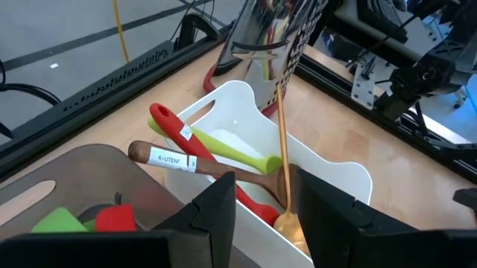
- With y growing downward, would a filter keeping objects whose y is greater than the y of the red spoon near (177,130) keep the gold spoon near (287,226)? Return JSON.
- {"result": "yes"}
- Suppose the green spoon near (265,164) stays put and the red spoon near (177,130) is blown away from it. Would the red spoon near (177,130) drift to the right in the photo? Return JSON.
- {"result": "no"}
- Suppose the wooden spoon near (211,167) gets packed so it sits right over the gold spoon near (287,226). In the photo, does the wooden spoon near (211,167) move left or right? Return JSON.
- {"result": "right"}
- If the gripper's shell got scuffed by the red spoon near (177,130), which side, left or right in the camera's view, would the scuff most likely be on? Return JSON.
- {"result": "left"}
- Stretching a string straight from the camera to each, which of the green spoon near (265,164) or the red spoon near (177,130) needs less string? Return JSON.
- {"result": "the red spoon"}
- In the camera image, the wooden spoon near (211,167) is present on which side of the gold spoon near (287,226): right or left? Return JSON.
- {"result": "left"}
